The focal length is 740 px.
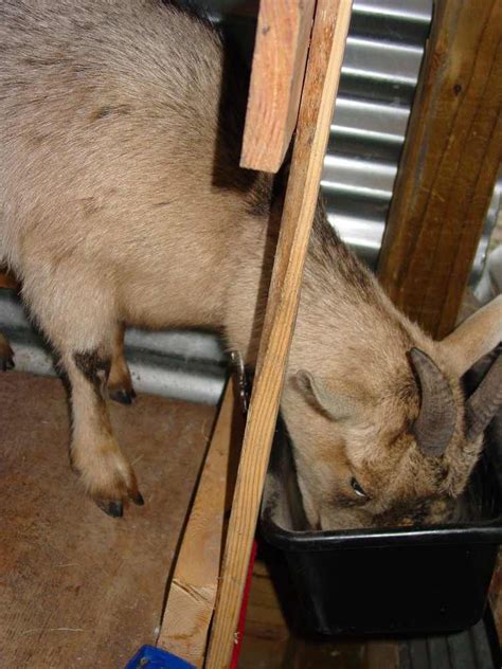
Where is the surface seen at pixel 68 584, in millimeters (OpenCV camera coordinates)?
(-672, 921, 2729)

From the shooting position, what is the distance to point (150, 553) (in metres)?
2.90

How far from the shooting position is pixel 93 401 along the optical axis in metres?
3.19

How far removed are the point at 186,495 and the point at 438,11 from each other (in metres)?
2.17

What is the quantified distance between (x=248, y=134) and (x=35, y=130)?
1612mm

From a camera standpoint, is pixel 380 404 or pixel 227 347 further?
pixel 227 347

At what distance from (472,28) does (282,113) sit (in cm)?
174

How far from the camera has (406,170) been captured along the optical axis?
313cm

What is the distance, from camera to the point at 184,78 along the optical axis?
8.81 ft

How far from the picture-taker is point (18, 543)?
112 inches

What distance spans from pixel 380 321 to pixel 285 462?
690 millimetres

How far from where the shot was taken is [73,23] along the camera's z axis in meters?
2.69

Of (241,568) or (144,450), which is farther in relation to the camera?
(144,450)

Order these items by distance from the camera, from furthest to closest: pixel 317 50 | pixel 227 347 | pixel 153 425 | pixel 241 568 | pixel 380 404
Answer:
1. pixel 153 425
2. pixel 227 347
3. pixel 380 404
4. pixel 241 568
5. pixel 317 50

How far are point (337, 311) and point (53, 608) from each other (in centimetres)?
146

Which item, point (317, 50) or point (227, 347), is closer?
point (317, 50)

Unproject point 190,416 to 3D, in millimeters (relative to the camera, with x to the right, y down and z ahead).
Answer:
(-300, 405, 3660)

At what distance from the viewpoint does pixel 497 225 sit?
3871mm

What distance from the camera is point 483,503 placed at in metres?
2.65

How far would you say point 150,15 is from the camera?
9.32ft

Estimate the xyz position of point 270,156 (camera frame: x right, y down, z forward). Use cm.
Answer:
(3, -30, 126)

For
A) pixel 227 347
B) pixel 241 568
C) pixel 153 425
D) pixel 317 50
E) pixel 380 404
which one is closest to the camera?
pixel 317 50

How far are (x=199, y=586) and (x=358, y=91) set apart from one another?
231 cm
